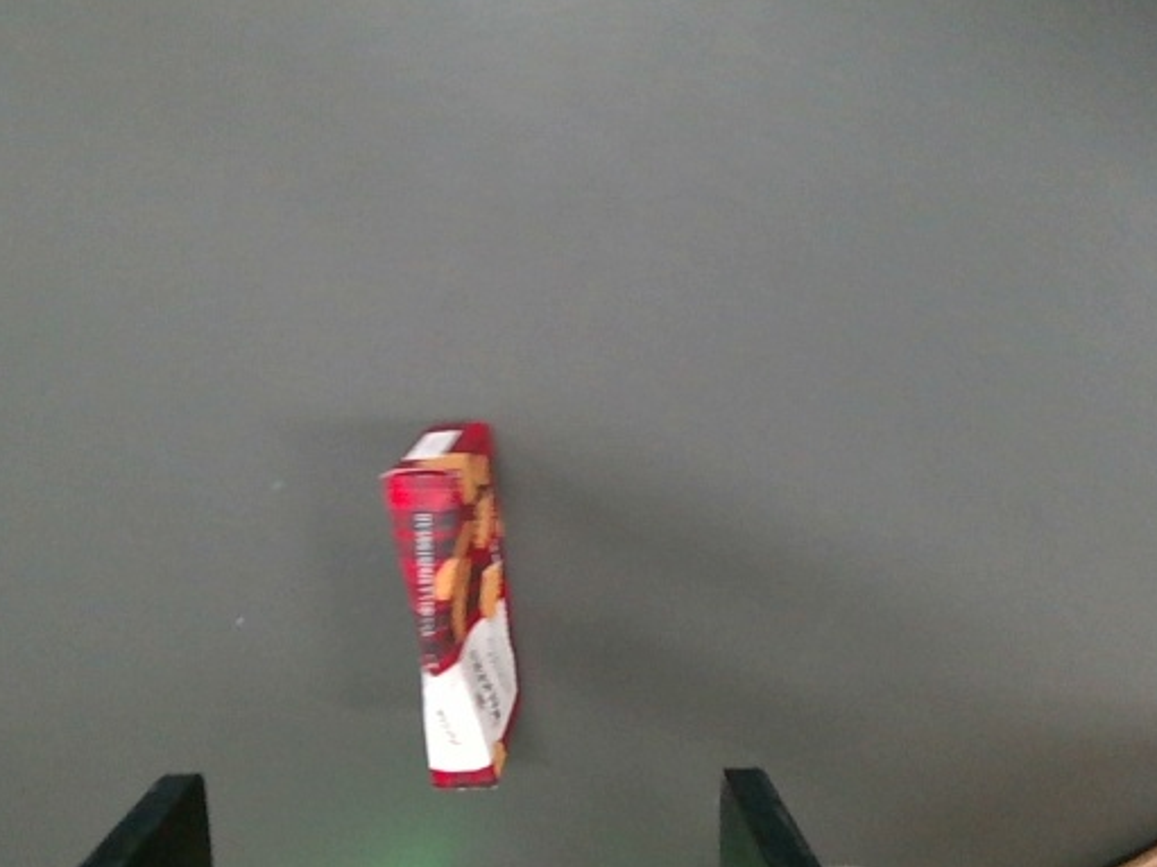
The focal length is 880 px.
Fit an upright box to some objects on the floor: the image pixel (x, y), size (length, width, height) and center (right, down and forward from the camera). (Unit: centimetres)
1. red cookie box: [442, 503], [21.1, 5.0, 11.0], [-7.2, 10.2, 55.0] cm

